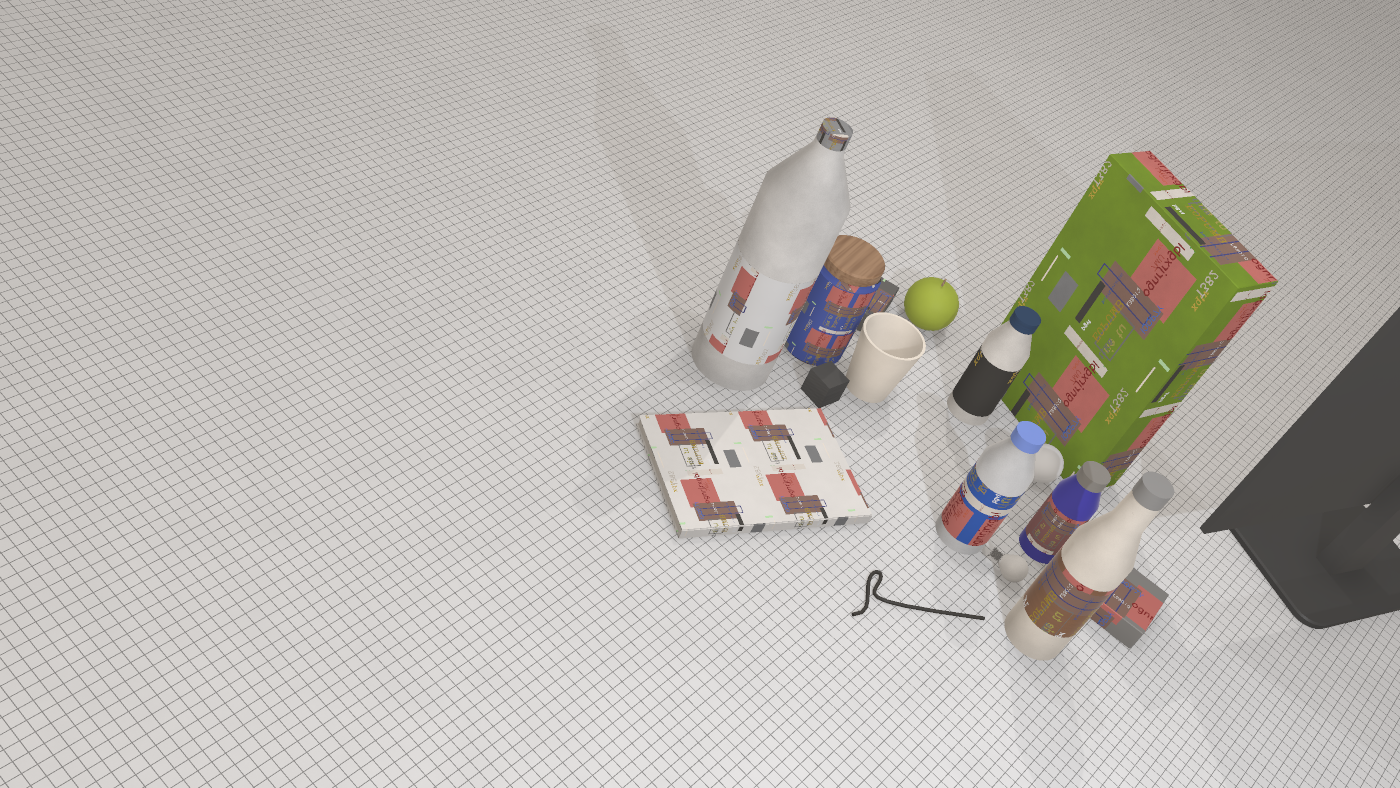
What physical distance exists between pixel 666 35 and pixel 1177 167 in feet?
2.663

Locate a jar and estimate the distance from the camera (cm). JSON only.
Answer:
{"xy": [836, 301], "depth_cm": 143.0}

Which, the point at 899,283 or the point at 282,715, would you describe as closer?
the point at 282,715

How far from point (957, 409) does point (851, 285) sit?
0.203 m

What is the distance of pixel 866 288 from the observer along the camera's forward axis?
4.677ft

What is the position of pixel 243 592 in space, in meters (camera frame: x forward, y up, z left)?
(1.095, -0.159, 0.366)

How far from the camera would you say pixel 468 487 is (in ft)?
4.063

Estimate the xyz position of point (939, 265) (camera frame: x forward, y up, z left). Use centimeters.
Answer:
(170.9, 16.1, -29.9)

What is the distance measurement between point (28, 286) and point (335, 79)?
18.80 inches

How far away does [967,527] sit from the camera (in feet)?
4.425

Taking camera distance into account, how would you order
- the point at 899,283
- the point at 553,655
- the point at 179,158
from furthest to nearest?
the point at 899,283 > the point at 179,158 > the point at 553,655

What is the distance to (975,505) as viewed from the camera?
1330 mm

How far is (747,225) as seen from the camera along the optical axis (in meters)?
1.330

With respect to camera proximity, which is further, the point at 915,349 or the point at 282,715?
the point at 915,349

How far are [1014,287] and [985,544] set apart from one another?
462mm

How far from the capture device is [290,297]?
1332 millimetres

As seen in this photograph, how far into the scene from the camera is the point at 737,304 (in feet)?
4.477

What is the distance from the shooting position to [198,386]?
4.012ft
